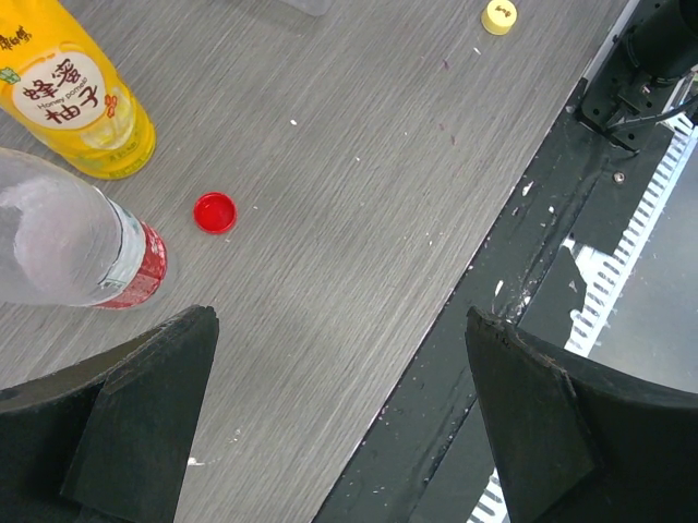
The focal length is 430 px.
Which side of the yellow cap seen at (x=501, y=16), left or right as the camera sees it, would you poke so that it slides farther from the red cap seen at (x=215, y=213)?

Left.

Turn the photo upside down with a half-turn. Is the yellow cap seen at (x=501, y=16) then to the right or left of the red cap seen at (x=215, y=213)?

Left.

